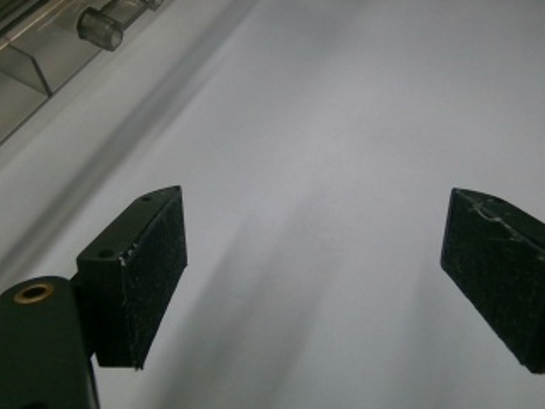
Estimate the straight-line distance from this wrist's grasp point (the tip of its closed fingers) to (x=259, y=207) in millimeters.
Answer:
43

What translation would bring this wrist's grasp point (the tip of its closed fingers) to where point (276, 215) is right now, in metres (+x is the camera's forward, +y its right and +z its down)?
(0.039, -0.010, 0.002)

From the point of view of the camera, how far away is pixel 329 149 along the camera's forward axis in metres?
0.17

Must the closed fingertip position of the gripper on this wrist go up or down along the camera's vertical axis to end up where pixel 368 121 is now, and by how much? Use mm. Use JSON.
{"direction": "up", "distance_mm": 42}

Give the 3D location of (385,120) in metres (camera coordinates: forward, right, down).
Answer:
(0.182, 0.056, -0.042)

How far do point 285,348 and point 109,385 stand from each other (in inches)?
2.26

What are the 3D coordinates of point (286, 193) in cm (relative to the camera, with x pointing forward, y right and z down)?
(15.6, 0.6, -0.5)

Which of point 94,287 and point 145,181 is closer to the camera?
point 94,287

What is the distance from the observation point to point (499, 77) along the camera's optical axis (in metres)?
0.21

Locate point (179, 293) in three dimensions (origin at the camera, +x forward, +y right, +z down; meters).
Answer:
(0.132, -0.033, 0.032)

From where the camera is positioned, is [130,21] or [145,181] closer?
[130,21]

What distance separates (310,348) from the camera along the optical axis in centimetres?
13.0

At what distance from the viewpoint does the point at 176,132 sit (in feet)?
0.53

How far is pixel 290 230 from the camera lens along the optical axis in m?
0.15

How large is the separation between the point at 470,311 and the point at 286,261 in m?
0.08

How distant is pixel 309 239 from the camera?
148 millimetres

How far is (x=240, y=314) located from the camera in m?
0.13

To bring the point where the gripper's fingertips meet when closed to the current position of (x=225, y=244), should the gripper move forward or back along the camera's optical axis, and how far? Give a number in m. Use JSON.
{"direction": "forward", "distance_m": 0.031}

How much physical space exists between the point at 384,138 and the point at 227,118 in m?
0.07

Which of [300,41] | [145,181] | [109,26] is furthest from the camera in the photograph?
[300,41]

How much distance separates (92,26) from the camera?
121mm

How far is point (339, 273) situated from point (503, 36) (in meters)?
0.19

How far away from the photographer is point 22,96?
6.30 inches

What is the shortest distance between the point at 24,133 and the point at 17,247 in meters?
0.05

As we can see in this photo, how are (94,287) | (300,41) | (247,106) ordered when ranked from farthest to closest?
(300,41) > (247,106) > (94,287)

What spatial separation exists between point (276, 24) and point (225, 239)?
0.415 feet

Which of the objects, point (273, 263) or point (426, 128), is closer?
point (273, 263)
